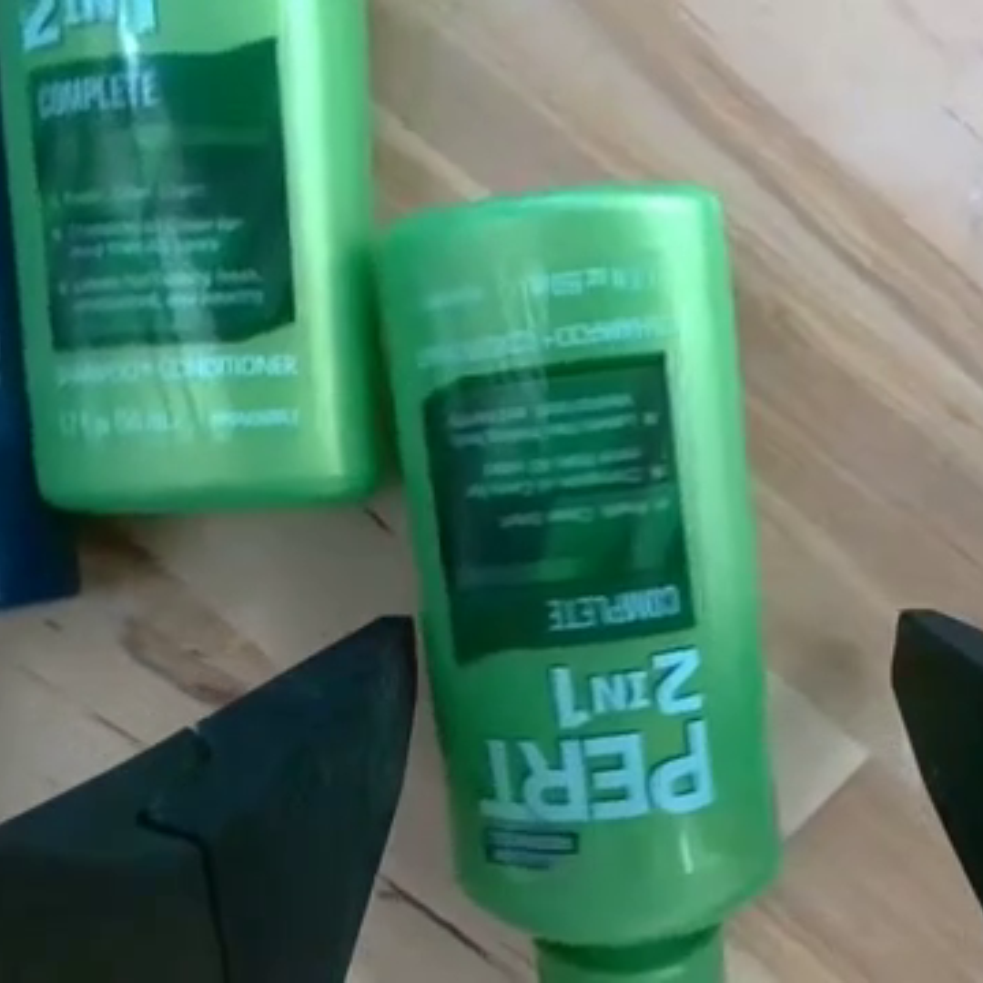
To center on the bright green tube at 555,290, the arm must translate left.
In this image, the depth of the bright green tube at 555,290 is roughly 0.081 m.
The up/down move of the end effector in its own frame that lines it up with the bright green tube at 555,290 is 0.045 m up.
